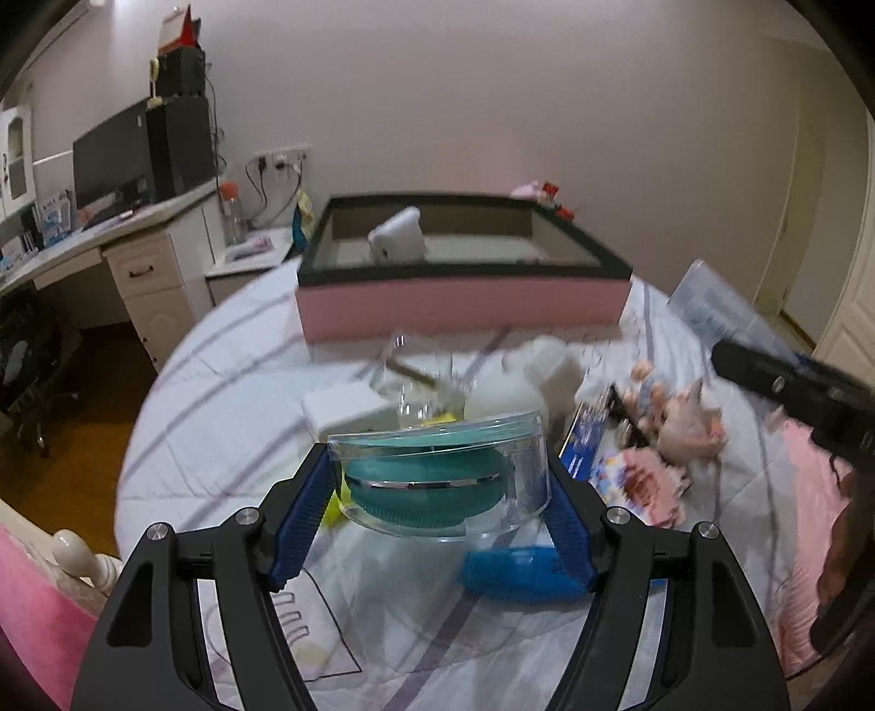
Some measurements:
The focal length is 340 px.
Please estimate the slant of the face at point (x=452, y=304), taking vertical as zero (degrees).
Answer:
4
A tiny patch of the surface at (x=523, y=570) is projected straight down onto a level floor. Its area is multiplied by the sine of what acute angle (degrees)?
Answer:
84
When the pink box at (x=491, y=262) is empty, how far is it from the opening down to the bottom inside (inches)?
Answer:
2
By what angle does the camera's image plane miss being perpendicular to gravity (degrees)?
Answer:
51
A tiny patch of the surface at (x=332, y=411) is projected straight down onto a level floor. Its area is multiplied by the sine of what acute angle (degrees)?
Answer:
75
